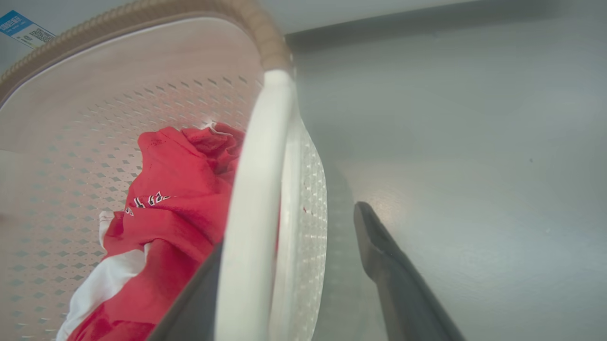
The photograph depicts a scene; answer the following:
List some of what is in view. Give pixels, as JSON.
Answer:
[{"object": "handle", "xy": [258, 189]}]

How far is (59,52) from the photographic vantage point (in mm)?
146

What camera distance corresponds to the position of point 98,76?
16.4 cm

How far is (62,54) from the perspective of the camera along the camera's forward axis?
147mm

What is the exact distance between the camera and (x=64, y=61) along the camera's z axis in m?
0.152

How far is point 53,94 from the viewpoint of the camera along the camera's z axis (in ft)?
0.542
